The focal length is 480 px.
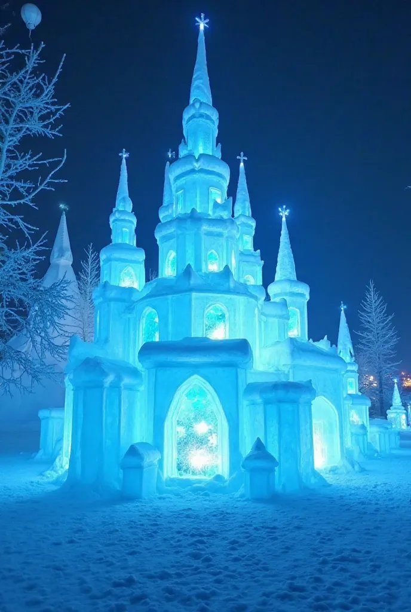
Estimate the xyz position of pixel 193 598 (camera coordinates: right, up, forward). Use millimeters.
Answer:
(-147, -3514, 5715)

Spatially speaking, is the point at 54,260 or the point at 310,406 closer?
the point at 310,406

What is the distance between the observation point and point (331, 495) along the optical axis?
13.1 m

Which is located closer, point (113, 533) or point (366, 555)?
point (366, 555)

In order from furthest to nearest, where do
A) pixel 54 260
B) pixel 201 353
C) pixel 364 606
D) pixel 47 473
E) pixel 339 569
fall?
pixel 54 260 → pixel 47 473 → pixel 201 353 → pixel 339 569 → pixel 364 606

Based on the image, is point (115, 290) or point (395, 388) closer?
point (115, 290)

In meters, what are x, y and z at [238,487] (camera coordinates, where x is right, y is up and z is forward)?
(0.92, -5.13, 13.46)

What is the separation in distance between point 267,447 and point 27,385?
941 inches

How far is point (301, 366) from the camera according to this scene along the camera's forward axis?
59.0 feet

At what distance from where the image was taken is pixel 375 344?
4006cm

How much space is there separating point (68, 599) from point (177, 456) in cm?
915

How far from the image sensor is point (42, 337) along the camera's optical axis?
404 inches

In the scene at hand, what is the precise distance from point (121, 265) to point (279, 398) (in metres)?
11.1

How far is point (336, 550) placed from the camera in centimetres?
767

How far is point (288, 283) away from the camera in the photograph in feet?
77.4

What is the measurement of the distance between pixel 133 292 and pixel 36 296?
1024 centimetres

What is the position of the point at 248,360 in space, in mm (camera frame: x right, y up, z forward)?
(1370, -1729, 15047)

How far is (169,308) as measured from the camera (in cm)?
1759

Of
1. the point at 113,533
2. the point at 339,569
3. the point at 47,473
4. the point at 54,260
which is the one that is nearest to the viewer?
the point at 339,569

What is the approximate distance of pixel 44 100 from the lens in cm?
1077

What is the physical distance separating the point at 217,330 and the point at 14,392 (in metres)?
21.6

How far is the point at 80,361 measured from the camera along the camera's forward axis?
60.0 ft

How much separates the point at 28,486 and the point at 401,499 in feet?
35.8
